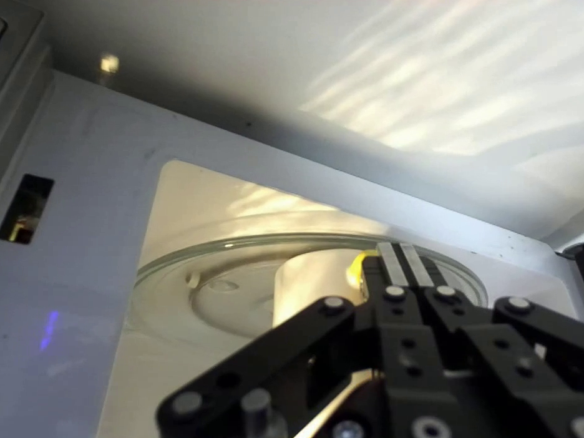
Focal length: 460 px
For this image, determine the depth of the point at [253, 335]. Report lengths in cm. 38.6cm
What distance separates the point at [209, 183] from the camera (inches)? 8.5in
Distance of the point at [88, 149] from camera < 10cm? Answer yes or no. No
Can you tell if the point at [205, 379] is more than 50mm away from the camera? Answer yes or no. Yes
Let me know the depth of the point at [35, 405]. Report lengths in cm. 13.5cm
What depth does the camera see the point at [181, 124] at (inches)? 8.4in
